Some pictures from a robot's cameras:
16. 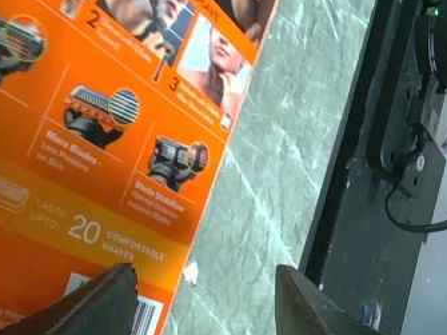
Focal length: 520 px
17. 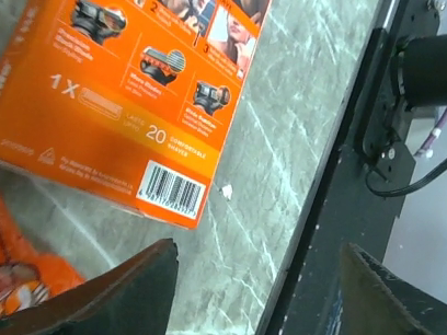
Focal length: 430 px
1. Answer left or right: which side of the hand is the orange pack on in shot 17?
left
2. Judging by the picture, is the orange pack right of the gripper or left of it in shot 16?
left
